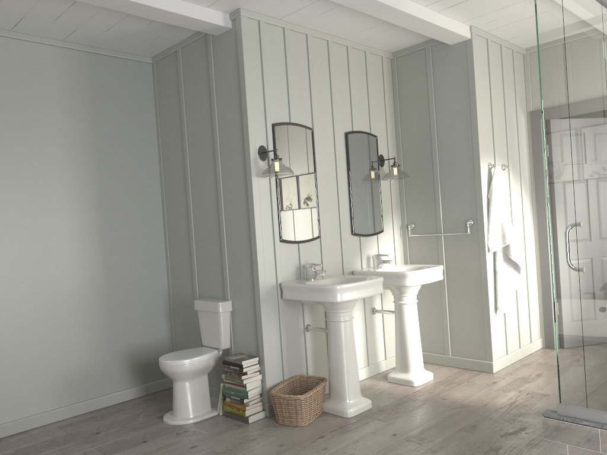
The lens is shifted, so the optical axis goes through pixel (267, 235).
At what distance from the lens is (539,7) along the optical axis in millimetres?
2082

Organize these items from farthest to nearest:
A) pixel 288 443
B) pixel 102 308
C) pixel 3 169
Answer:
pixel 102 308 → pixel 3 169 → pixel 288 443

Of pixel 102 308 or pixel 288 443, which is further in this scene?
pixel 102 308

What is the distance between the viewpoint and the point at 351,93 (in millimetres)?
4305

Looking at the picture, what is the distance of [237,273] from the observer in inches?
147

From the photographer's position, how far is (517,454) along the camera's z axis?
277cm

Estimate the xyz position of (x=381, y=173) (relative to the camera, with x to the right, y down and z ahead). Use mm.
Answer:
(999, -539, 4564)

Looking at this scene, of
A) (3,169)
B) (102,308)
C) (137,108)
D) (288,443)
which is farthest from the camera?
(137,108)

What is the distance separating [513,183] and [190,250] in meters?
2.88

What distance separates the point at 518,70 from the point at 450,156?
1.22 metres

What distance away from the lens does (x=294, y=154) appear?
3.82 meters

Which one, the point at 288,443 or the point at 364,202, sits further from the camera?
the point at 364,202

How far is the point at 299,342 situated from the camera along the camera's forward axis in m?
3.81

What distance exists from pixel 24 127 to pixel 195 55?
1.34 m

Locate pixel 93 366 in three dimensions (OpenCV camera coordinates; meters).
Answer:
(-1.31, 0.99, 3.97)

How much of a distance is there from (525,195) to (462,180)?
0.89m

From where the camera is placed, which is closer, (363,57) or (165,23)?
(165,23)

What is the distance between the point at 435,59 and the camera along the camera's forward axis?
4.42 meters

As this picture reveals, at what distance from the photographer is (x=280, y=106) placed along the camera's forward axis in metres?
3.76

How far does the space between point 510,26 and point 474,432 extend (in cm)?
317

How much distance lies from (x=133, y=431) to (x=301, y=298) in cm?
142

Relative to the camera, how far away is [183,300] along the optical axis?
4281 mm

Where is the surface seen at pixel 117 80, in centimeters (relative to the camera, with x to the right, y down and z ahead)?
(-120, -124, 419)
